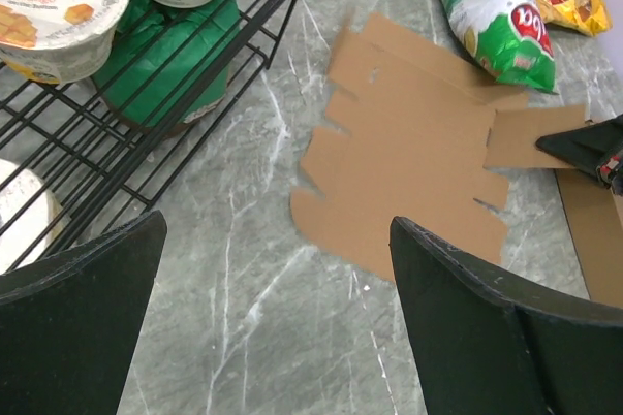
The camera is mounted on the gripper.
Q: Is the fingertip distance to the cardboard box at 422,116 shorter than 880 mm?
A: yes
